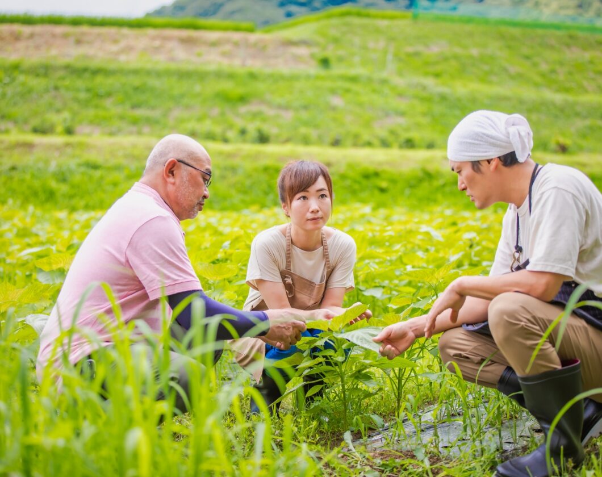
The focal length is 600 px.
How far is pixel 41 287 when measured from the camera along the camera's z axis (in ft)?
6.88

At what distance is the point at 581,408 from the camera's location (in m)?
1.59

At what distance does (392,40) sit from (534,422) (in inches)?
899

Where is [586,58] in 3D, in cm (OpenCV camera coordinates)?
(1078, -680, 2267)

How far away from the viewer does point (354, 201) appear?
1051 cm

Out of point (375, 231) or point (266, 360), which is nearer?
point (266, 360)

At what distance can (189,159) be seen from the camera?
6.87 feet

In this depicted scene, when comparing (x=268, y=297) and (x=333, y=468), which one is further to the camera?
(x=268, y=297)

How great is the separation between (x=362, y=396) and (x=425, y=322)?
1.12 feet

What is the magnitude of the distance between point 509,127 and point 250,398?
132cm

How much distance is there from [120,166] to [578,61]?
60.6 feet

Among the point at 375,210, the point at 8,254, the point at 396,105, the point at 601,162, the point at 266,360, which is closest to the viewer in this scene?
the point at 266,360

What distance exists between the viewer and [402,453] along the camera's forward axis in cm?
184

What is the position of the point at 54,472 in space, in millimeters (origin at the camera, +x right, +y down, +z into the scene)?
(-453, 430, 1104)

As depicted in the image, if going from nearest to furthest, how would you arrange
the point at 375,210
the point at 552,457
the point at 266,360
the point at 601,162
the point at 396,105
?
the point at 552,457 → the point at 266,360 → the point at 375,210 → the point at 601,162 → the point at 396,105

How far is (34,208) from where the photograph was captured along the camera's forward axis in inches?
373

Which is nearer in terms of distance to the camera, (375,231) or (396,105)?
(375,231)

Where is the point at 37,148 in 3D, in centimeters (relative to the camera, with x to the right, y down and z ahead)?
(-557, -190, 1270)

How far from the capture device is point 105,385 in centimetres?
180

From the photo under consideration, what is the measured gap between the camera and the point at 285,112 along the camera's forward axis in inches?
663

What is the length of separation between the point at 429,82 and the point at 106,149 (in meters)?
11.3

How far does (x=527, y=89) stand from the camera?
2061 centimetres

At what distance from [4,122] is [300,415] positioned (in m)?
15.5
